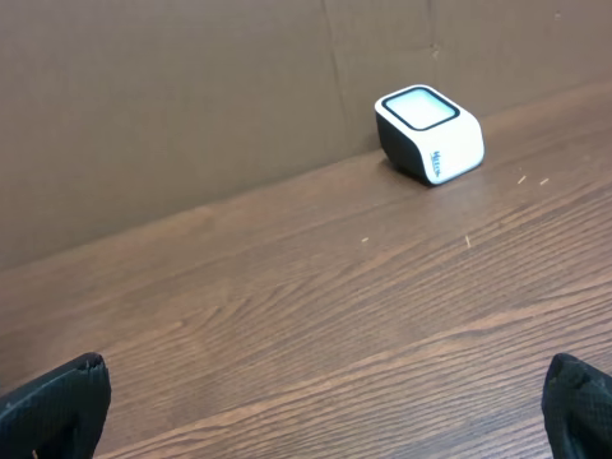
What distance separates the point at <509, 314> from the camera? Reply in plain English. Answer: The depth of the point at <509, 314> is 30.7 cm.
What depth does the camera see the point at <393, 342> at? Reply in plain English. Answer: In this image, the depth of the point at <393, 342> is roughly 31.4 cm.
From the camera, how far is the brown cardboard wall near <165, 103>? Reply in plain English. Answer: In this image, the depth of the brown cardboard wall near <165, 103> is roughly 56.9 cm.
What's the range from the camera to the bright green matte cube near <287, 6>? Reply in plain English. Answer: I can't see the bright green matte cube here.
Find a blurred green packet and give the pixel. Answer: I can't see the blurred green packet here.
